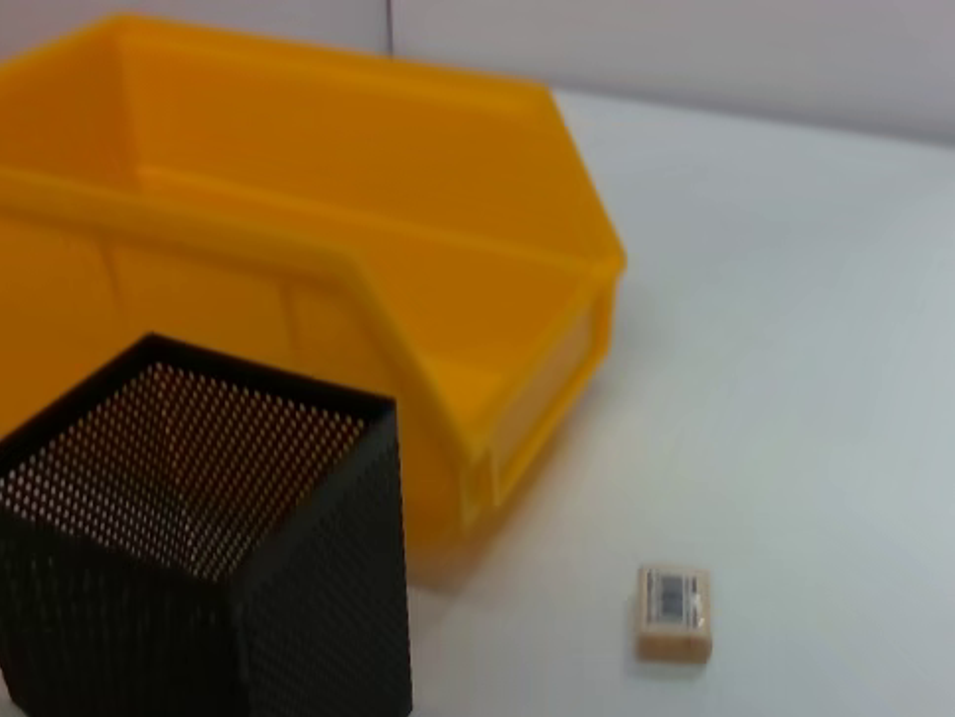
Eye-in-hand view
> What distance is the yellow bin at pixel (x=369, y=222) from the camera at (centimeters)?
47.3cm.
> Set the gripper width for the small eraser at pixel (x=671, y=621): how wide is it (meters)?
0.022m.
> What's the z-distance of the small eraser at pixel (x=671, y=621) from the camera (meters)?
0.367m.
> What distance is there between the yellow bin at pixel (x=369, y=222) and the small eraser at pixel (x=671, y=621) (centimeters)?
20.9cm.
